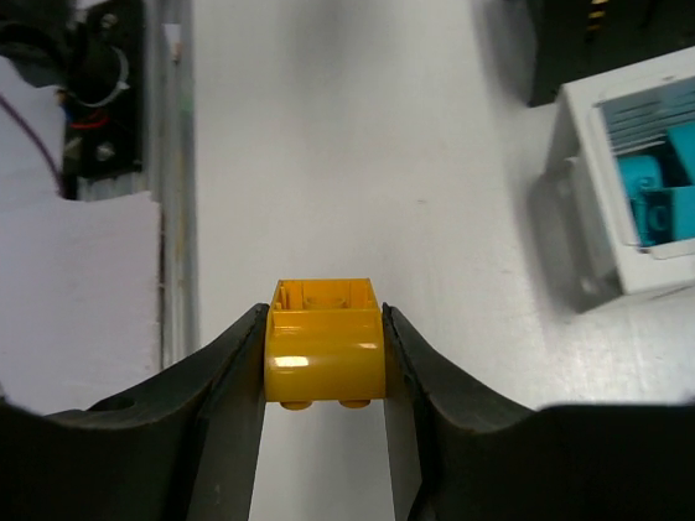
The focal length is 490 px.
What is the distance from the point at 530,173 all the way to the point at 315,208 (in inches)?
6.80

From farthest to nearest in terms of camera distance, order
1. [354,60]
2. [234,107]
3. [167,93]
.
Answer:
[167,93] > [234,107] > [354,60]

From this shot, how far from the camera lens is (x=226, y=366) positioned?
0.096 m

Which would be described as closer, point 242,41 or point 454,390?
point 454,390

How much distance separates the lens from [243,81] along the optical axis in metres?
0.459

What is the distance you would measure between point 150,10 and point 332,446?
1.568ft

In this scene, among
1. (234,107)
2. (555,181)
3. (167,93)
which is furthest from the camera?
(167,93)

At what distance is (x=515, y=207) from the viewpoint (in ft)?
1.185

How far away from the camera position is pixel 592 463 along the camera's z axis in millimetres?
32

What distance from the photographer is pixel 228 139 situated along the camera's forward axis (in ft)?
1.478

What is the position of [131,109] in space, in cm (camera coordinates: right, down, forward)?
(-21.4, -15.0, 48.0)

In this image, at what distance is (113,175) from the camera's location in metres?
0.478

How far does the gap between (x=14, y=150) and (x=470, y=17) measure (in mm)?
495

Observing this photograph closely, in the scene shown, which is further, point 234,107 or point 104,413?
point 234,107

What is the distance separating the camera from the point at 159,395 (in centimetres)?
8.0

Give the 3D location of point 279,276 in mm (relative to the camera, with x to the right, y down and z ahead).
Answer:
(-57, 14, 408)

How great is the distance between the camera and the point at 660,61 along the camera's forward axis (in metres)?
0.226

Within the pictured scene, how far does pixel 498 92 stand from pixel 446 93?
41 mm

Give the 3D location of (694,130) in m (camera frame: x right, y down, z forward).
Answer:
(0.193, -0.072, 0.267)

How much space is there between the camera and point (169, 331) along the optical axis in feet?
1.411

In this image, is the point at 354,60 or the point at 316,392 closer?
the point at 316,392

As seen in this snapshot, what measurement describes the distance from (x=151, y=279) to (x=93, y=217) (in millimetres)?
101

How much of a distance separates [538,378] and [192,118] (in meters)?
0.382
